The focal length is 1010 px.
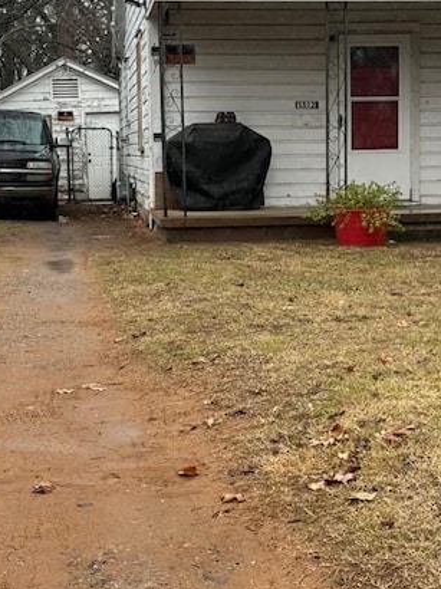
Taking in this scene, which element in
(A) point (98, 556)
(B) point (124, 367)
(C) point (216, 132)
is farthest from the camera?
(C) point (216, 132)

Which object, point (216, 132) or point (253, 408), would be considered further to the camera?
point (216, 132)

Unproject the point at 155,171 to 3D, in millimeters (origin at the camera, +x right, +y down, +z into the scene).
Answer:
(-817, -1560, 12819)

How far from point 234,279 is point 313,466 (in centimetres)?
475

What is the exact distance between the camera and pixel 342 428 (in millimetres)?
4346

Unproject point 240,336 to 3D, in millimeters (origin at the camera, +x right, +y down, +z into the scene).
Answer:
(127, 264, 6291)

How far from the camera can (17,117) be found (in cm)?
1678

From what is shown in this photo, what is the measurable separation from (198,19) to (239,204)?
234 centimetres

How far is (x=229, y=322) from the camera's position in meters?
6.77

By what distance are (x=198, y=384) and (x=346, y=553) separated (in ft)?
7.25

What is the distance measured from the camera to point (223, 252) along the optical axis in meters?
10.7

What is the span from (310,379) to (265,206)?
771 cm

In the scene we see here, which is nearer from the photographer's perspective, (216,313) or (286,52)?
(216,313)

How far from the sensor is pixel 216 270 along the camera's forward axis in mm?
9241

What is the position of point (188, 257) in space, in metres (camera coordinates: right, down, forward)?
(-0.32, -0.37, 10.30)

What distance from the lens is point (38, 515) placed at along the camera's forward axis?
367cm

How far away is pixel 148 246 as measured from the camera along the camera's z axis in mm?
11810

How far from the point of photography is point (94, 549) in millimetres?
3374

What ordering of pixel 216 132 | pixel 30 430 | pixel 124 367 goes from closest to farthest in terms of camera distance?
pixel 30 430
pixel 124 367
pixel 216 132

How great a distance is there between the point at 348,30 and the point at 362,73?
582mm

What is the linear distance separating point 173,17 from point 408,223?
12.6ft

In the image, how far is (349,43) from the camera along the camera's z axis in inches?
498

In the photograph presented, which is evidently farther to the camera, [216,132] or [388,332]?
[216,132]
